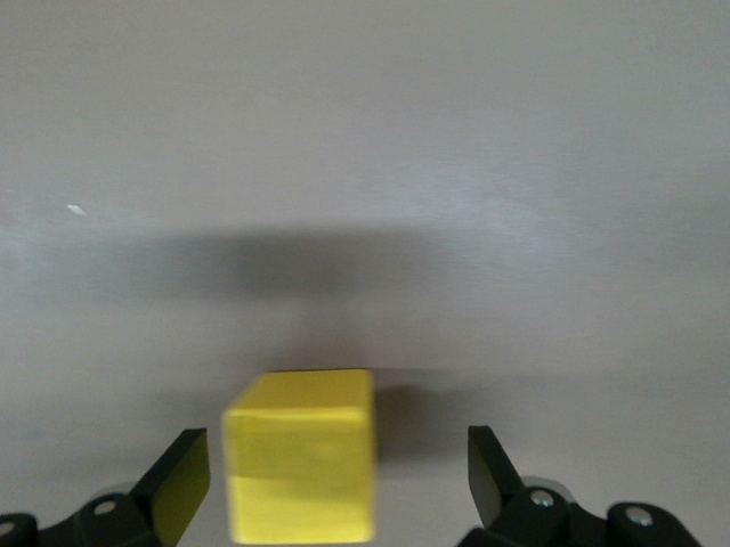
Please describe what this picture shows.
The picture shows a yellow block between the two black jaws of an open gripper, against a plain grey surface with soft shadows.
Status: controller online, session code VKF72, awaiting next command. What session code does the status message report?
VKF72
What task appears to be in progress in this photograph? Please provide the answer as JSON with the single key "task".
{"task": "positioning an open gripper around a yellow block, apparently to grasp it"}
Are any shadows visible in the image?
Yes, there are.
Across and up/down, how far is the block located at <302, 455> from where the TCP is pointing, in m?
0.012 m to the left, 0.002 m down
